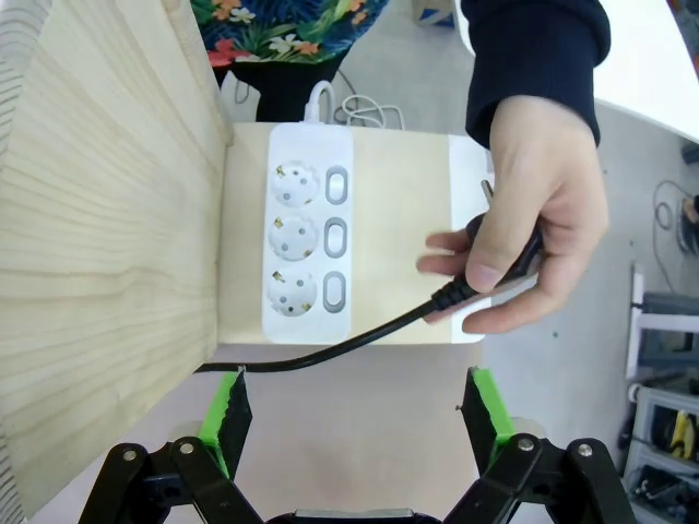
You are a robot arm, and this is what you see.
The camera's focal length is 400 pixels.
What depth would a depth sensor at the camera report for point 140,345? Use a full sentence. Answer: The distance between the lens and point 140,345 is 0.157 meters.
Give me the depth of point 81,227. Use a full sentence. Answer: The distance between the lens and point 81,227 is 0.104 meters.
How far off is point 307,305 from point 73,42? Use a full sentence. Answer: Taking depth into account, point 73,42 and point 307,305 are 0.244 meters apart.
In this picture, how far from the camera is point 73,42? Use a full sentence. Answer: The depth of point 73,42 is 0.079 meters.
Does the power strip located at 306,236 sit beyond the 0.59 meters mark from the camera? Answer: No.
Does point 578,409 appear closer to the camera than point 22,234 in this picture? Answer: No.
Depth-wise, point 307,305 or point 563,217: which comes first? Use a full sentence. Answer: Looking at point 307,305 and point 563,217, what sits nearer the lens is point 563,217.
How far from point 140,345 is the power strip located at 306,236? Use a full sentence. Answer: The distance of the power strip located at 306,236 from point 140,345 is about 0.169 meters.
